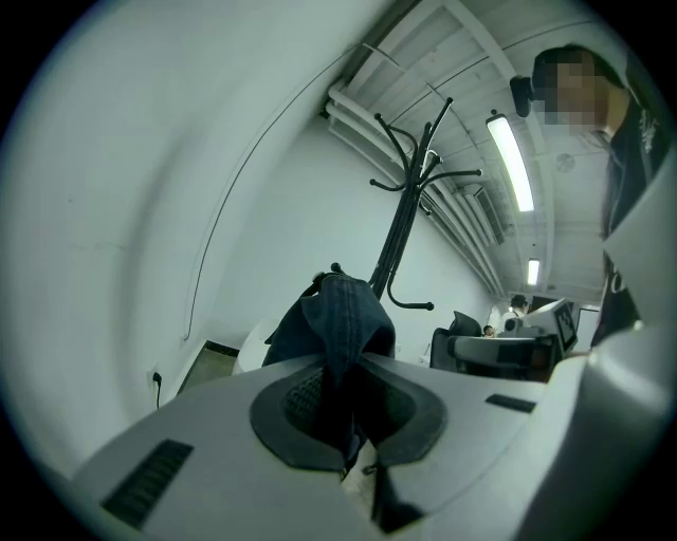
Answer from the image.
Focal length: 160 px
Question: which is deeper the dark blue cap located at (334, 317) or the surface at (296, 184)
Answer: The surface at (296, 184)

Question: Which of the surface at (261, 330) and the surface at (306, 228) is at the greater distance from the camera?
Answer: The surface at (306, 228)

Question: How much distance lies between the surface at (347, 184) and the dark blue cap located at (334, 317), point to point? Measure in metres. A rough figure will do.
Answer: About 1.8 m

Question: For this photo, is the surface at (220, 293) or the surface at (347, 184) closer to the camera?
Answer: The surface at (220, 293)

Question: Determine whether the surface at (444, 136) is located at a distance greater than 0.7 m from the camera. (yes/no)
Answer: Yes

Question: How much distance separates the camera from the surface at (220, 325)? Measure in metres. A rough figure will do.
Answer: About 1.2 m

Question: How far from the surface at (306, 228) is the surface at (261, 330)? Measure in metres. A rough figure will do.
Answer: About 1.0 m

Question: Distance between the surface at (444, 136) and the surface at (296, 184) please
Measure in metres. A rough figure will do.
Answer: About 1.7 m

